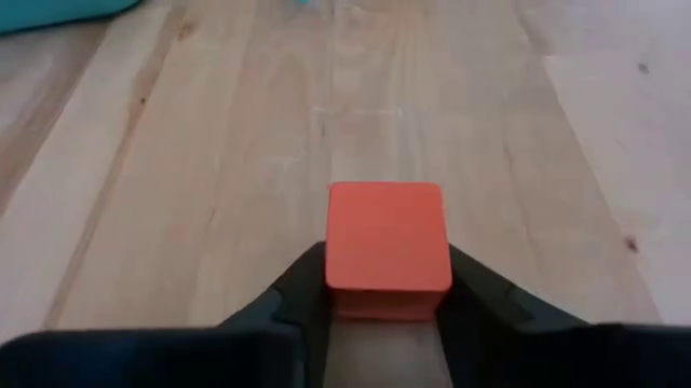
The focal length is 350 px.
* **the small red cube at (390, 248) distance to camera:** 8.3 cm
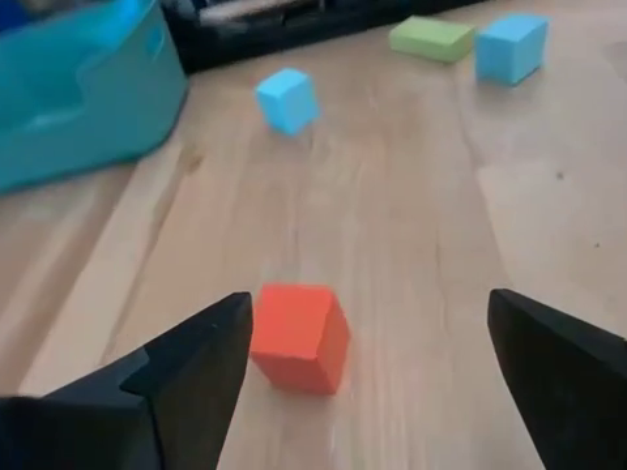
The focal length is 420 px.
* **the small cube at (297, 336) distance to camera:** 15.0 cm
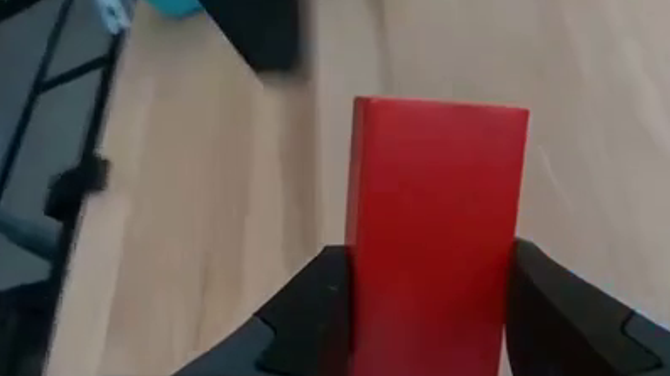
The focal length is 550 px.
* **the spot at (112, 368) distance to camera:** 30.7 cm
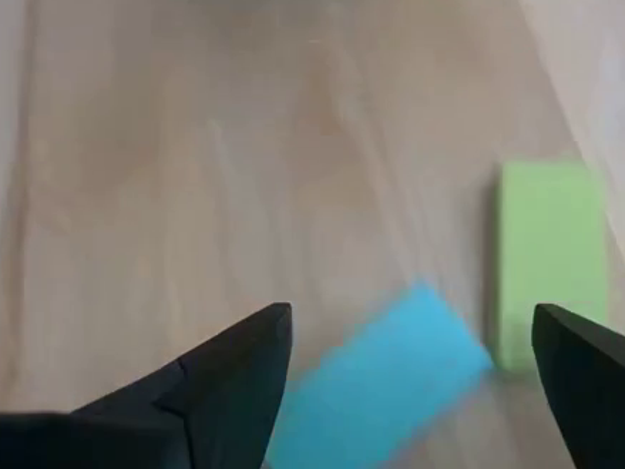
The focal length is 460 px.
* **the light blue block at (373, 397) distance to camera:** 11.7 cm
